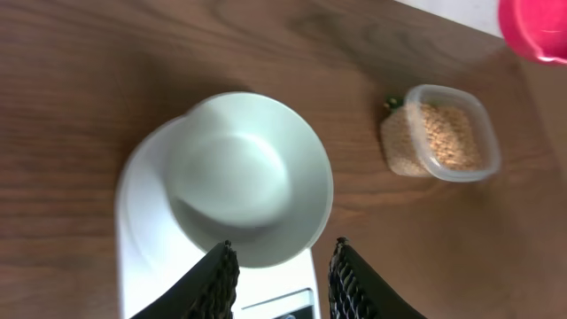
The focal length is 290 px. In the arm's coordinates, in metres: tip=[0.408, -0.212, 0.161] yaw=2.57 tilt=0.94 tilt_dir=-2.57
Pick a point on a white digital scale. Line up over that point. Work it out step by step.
White digital scale: at (158, 252)
Going straight down, the gripper lands at: (183, 265)
Error right in the picture: about -0.025 m
Error up in the picture: about 0.007 m
Picture right, in the arm's axes = (cos(yaw), sin(yaw)) = (cos(2.57), sin(2.57)) = (-0.841, 0.541)
Picture up, in the arm's axes = (-sin(yaw), cos(yaw)) = (-0.541, -0.841)
Move = error right * picture right + error up * picture up = -0.025 * (-0.841, 0.541) + 0.007 * (-0.541, -0.841) = (0.017, -0.019) m
Goal = tip + move = (0.408, -0.212) + (0.017, -0.019) = (0.425, -0.231) m
Distance to move = sqrt(0.017^2 + (-0.019)^2) = 0.025 m
Lined up already (within 0.02 m)? 0.025 >= 0.02, so no
